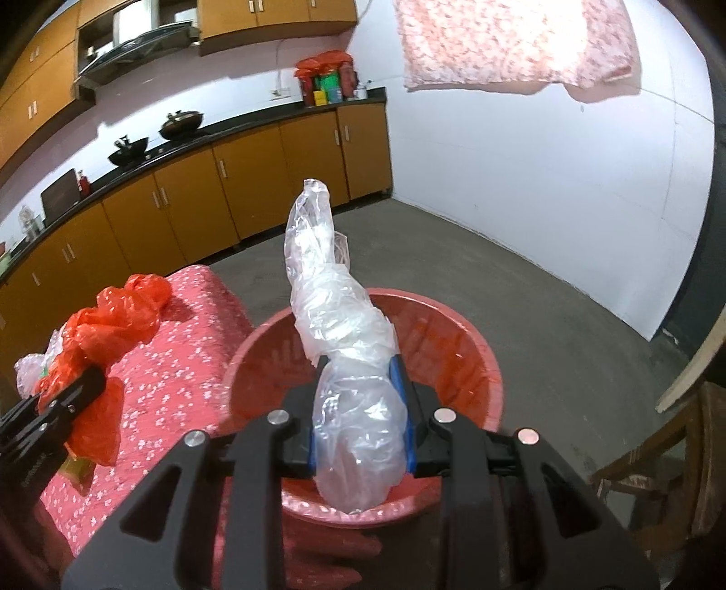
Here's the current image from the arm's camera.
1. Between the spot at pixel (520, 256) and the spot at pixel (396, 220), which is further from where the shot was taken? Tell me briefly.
The spot at pixel (396, 220) is further away.
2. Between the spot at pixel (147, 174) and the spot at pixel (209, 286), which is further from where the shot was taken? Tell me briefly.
The spot at pixel (147, 174) is further away.
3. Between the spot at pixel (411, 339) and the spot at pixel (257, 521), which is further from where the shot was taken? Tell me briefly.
The spot at pixel (411, 339) is further away.
